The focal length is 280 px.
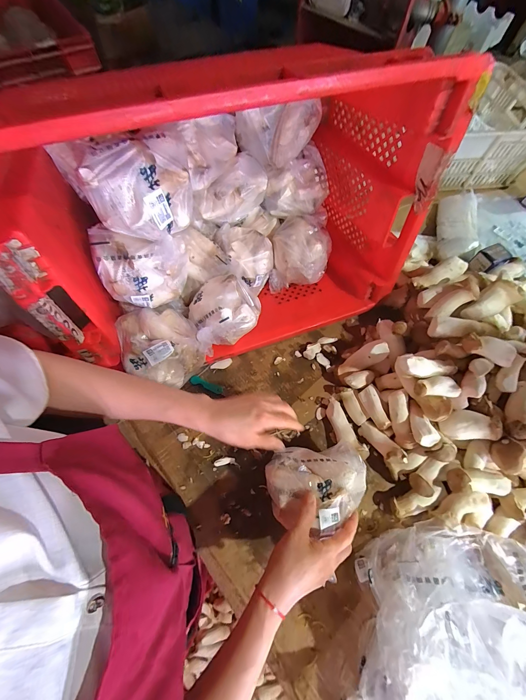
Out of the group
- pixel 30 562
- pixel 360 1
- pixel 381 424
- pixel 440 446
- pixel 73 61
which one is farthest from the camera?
pixel 360 1

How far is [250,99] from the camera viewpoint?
0.264 metres

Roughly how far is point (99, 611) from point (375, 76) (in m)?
0.536

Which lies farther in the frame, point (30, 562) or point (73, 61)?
point (73, 61)

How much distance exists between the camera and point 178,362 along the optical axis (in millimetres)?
498

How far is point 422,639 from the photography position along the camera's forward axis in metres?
0.321

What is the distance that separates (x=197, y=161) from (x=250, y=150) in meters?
0.135

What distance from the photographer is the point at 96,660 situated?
0.618 ft

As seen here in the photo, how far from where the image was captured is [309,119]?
48.4 centimetres

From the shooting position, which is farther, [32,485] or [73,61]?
[73,61]

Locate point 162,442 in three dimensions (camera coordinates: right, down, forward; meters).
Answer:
(-0.187, 0.173, 0.519)

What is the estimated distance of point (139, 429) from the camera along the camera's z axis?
0.525 metres

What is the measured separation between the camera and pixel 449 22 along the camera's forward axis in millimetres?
1381

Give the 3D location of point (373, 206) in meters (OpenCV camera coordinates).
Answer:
(0.201, -0.261, 0.508)

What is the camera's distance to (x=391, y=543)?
1.478ft

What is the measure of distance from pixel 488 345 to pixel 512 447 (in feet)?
0.538

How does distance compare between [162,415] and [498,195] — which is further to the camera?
[498,195]

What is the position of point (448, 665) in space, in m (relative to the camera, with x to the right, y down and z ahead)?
(0.210, 0.357, 0.315)

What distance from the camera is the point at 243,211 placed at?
57.9cm

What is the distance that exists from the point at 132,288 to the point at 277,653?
23.21 inches

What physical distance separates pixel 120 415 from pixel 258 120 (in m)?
0.523

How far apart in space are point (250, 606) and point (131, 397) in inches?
10.94

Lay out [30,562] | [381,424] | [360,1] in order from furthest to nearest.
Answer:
[360,1], [381,424], [30,562]
